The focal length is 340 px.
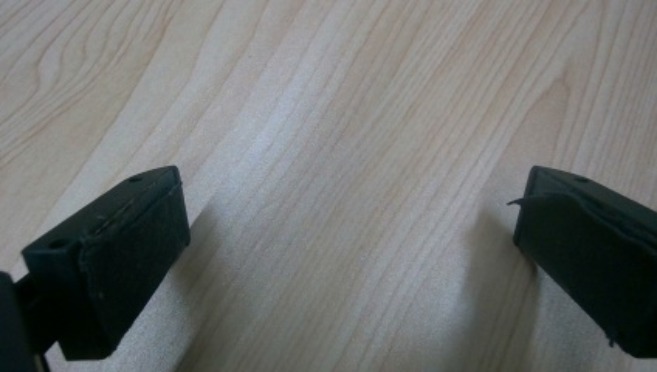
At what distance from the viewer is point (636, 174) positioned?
0.339 feet

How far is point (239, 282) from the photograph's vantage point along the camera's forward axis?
91 mm

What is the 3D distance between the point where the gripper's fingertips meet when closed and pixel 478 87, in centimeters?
5.5

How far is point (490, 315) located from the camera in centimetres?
8.8

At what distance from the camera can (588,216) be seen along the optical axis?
6.5 centimetres

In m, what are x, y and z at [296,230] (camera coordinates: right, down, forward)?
(-0.009, 0.012, 0.096)

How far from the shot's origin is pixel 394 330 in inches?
3.40

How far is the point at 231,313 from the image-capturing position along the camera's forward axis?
0.088 metres

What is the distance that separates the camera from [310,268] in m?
0.092

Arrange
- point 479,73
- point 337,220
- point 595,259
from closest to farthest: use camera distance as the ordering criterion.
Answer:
point 595,259 < point 337,220 < point 479,73

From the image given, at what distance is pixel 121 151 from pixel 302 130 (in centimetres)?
5.8

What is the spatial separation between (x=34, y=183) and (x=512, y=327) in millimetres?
143

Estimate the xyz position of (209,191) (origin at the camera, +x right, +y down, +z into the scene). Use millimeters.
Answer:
(-35, 2, 100)

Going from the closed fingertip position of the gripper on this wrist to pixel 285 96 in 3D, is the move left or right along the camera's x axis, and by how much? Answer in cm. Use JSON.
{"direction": "left", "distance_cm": 2.4}

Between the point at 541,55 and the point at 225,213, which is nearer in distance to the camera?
the point at 225,213

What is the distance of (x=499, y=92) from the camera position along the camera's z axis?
0.114m

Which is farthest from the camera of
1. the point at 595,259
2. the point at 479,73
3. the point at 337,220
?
the point at 479,73

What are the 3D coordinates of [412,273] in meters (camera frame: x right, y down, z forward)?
(0.023, 0.024, 0.092)

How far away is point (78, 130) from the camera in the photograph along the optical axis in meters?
0.108

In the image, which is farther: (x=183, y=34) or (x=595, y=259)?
(x=183, y=34)

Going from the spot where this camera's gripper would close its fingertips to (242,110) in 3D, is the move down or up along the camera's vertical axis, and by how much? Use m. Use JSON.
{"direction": "up", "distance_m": 0.027}

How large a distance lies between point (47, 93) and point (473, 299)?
150mm

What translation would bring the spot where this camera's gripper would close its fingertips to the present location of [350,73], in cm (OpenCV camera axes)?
(-0.2, -4.1, 0.5)

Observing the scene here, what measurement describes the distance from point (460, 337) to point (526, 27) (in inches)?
4.52

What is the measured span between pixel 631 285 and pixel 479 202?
0.044 metres

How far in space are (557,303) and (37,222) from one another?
5.78 inches

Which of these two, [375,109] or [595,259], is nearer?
[595,259]
